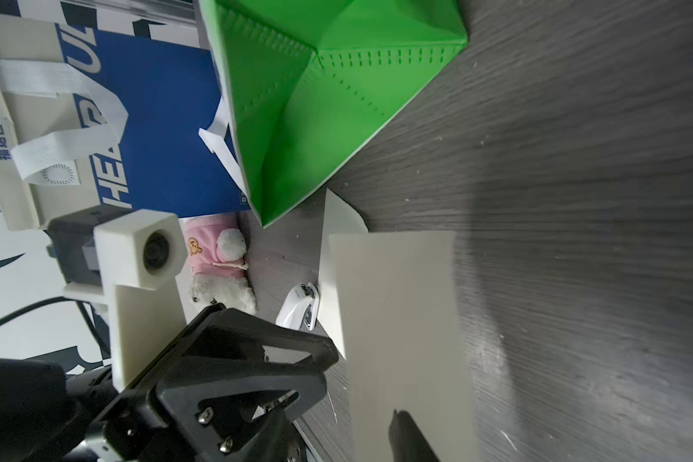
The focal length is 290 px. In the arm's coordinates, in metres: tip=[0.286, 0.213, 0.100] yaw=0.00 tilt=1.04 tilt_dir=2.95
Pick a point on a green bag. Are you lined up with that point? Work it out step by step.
Green bag: pixel (324, 67)
Spot straight below the gripper: (505, 346)
Offset right in the picture ≈ -0.092 m
Offset up in the picture ≈ 0.123 m
Picture right, in the arm's axes = (cos(yaw), sin(yaw)) = (cos(0.00), sin(0.00)) = (1.000, 0.000)
Picture up, in the arm's axes = (-sin(yaw), cos(yaw)) = (0.000, 1.000)
Move = offset right · picture right + offset up · picture up = -0.092 · (1.000, 0.000) + 0.123 · (0.000, 1.000) = (-0.092, 0.123) m
Goal = tip + move = (0.286, 0.213) + (-0.092, 0.123) = (0.194, 0.336) m
Distance to move = √((-0.092)² + 0.123²) = 0.154 m
Lined up (within 0.02 m)? 0.154 ≥ 0.02, so no
